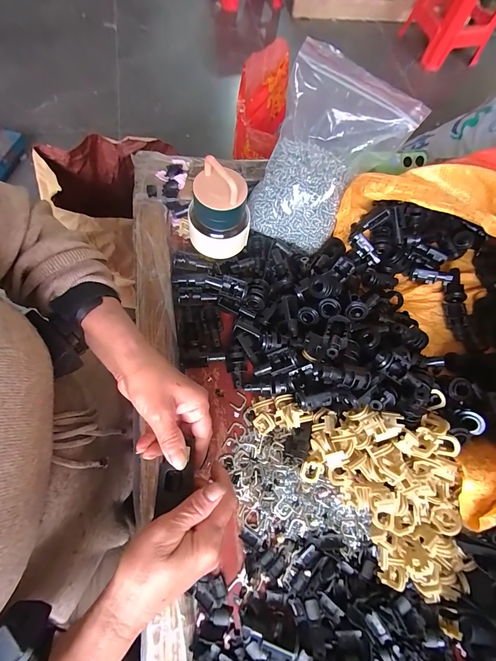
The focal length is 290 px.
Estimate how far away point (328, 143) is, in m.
0.293
